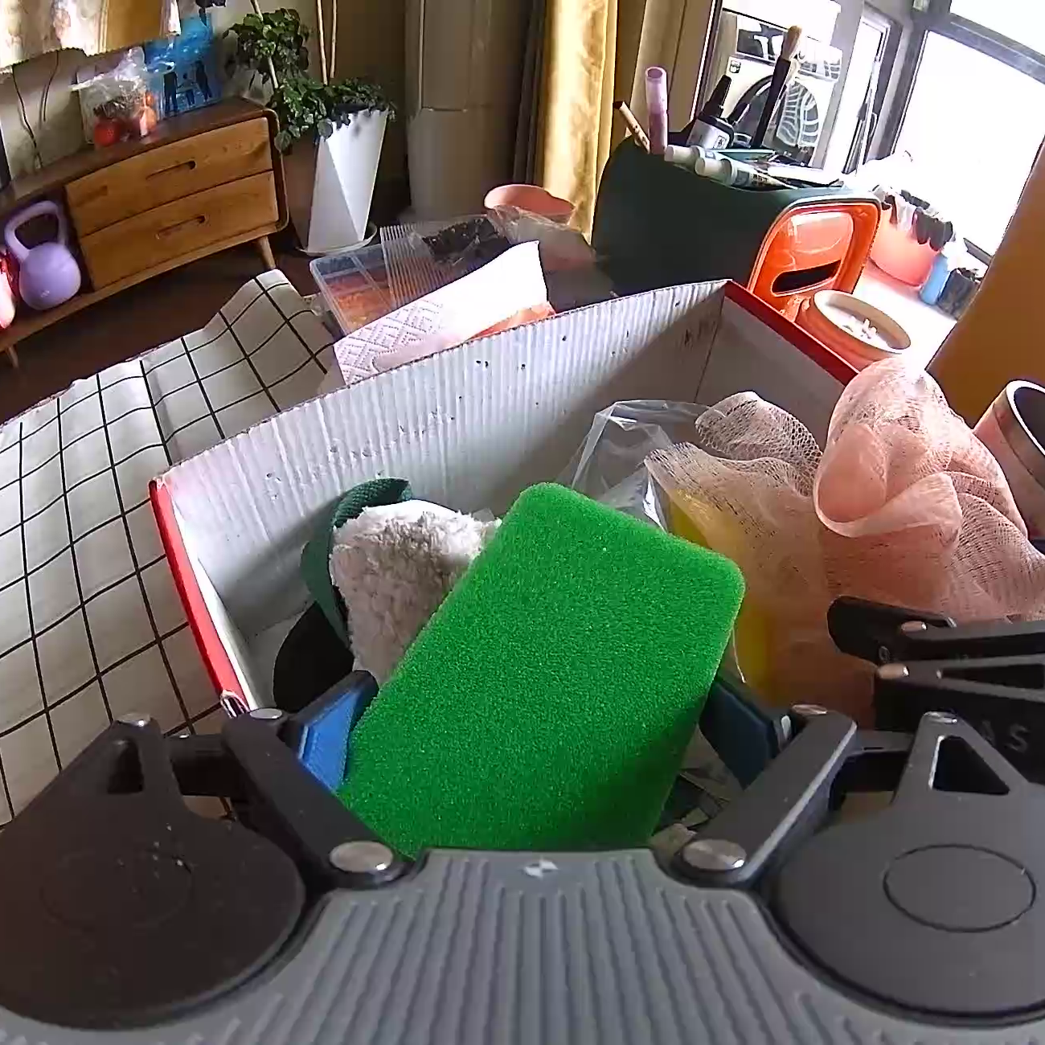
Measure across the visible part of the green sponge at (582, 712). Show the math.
Actual size ~ 6.2 cm
Opposite edges: (415, 640), (681, 755)
Size in pixels = sqrt((681 - 415)**2 + (755 - 640)**2) = 290 px
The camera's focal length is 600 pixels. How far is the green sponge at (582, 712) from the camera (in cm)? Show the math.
Depth = focal length * actual size / size in pixels = 600 * 6.2 / 290 = 12.8 cm
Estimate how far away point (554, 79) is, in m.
1.05
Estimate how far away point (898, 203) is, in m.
1.72
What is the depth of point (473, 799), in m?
0.11
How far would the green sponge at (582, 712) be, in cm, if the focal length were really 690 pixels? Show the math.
Depth = focal length * actual size / size in pixels = 690 * 6.2 / 290 = 14.8 cm
